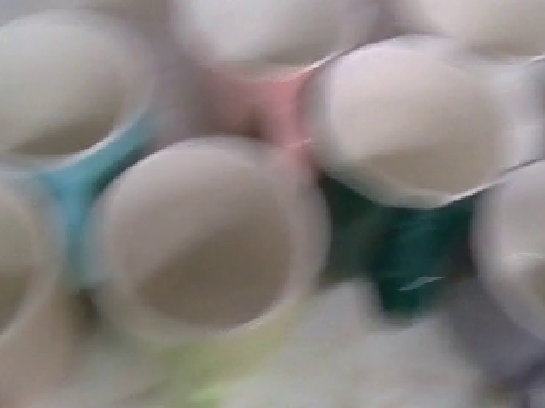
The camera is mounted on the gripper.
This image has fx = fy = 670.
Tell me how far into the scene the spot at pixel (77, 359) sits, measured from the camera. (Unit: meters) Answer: 0.327m.
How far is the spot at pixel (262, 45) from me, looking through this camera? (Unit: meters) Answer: 0.330m.
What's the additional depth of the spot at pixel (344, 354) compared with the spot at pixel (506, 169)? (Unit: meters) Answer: 0.075m.
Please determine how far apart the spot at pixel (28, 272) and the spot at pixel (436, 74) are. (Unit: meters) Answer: 0.191m.
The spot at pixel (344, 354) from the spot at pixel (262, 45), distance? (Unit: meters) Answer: 0.158m.
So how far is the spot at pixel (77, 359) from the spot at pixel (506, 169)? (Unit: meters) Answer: 0.215m.
